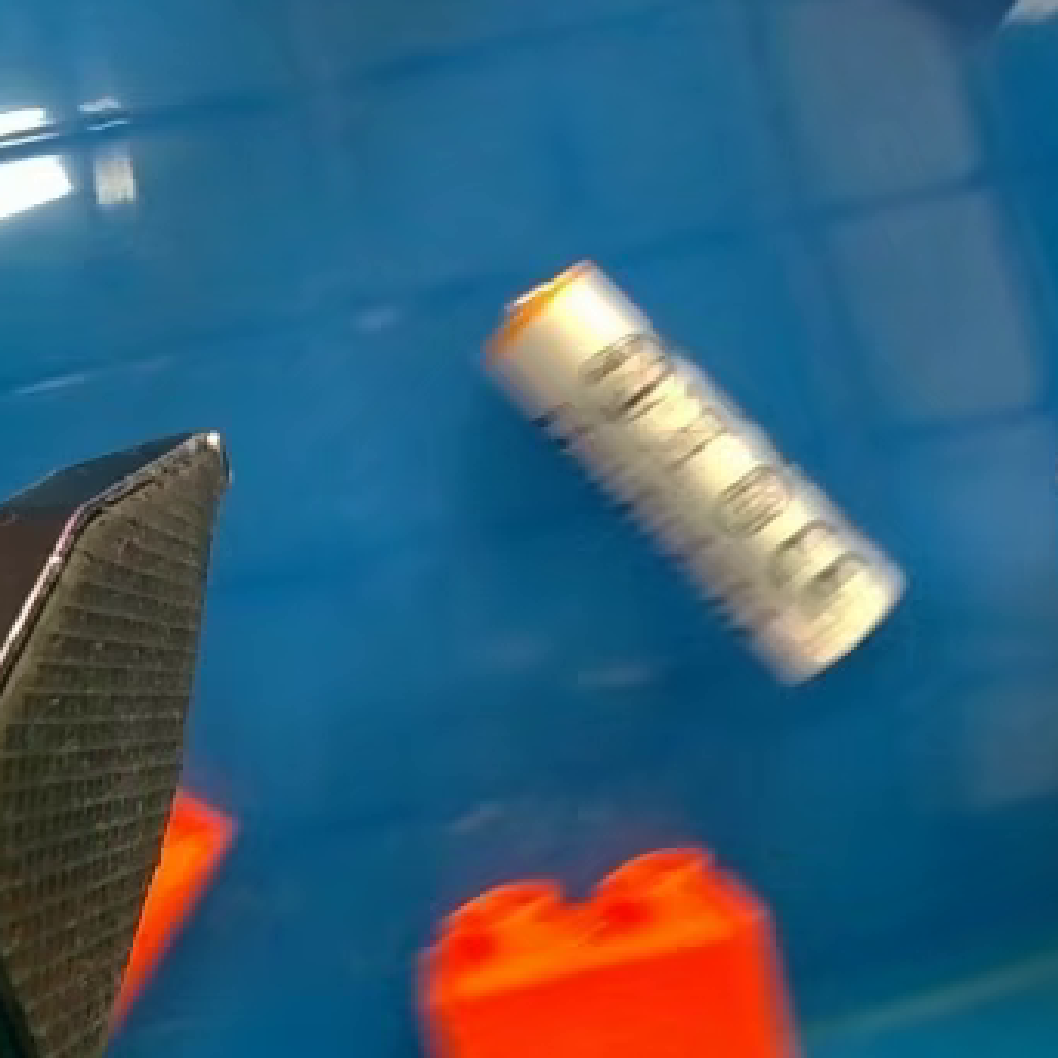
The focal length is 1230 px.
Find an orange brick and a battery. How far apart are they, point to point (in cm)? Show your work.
Orange brick: pixel (620, 1019), depth: about 12.3 cm
Battery: pixel (765, 542), depth: about 13.5 cm
Gap across the image: about 5.0 cm
Depth gap = 13.5 - 12.3 = 1.2 cm
Distance = sqrt(gap across the image^2 + depth gap^2) = sqrt(5.0^2 + 1.2^2) = 5.1 cm
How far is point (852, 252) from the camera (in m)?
0.154
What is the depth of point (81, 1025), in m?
0.070
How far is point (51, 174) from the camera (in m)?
0.156
